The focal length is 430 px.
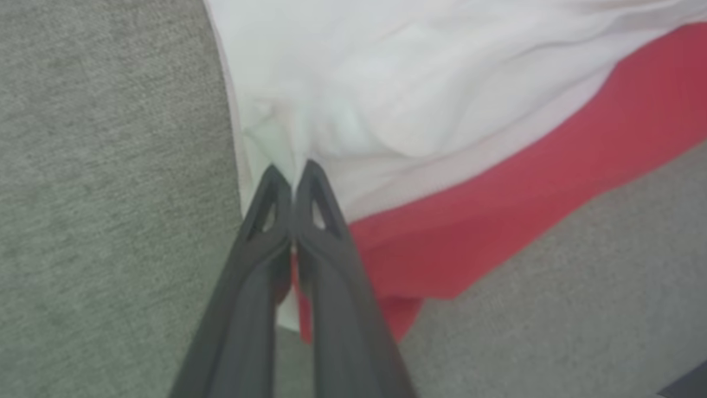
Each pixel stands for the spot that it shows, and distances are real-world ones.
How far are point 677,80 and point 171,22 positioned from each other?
0.16 meters

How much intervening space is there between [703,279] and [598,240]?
0.149 ft

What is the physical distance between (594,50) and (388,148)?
0.07 meters

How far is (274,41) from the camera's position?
111 mm

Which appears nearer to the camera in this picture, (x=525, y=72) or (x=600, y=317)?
(x=525, y=72)

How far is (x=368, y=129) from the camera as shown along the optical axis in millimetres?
107

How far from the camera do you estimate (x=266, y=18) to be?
11.0 cm

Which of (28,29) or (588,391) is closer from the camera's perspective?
(28,29)

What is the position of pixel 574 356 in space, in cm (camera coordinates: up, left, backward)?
(-4.9, -6.9, -14.6)

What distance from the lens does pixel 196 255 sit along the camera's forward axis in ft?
0.37

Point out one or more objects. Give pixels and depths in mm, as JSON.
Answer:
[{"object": "white sleeve", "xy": [452, 18], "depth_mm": 115}]

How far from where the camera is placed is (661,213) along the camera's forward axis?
15.0cm

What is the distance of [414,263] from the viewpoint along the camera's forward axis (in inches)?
5.04

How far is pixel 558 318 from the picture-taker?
14.4 centimetres

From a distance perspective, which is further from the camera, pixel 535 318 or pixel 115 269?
pixel 535 318

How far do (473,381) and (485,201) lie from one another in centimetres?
5.5

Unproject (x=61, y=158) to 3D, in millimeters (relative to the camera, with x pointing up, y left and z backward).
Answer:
(10, 77, -103)

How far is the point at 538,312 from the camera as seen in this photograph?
5.58 inches
